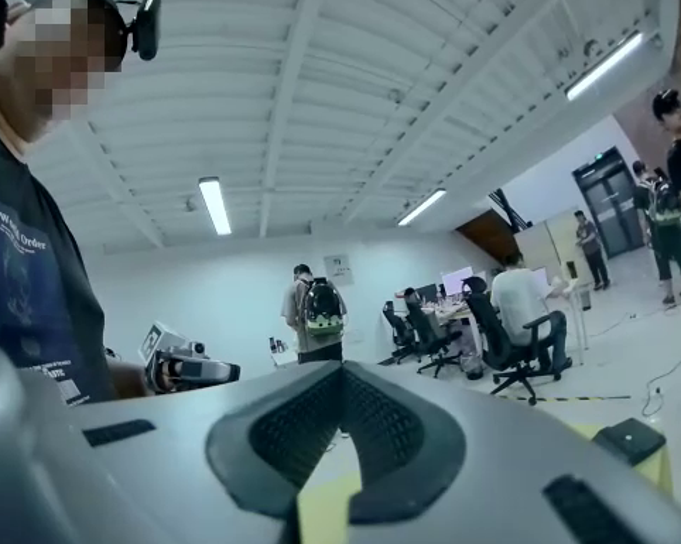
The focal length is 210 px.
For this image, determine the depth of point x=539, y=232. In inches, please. 157
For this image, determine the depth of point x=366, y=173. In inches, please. 114
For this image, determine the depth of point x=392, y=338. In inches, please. 154
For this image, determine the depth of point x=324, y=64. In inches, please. 49
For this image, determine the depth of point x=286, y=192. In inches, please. 111
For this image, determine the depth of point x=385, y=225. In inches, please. 178
